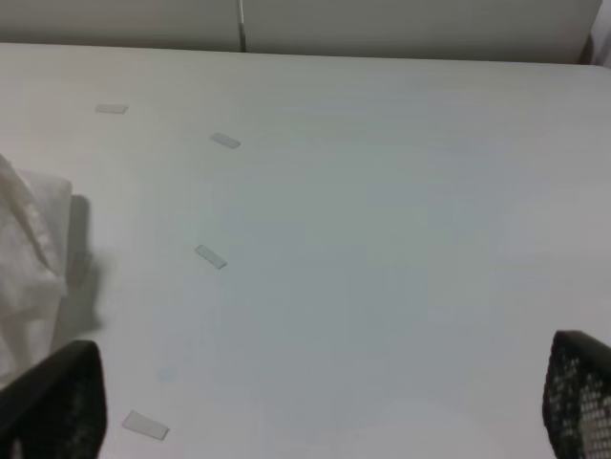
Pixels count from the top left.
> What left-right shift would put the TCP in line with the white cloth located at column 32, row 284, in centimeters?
15.4 cm to the left
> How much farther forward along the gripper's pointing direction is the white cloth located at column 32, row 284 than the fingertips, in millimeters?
189 mm
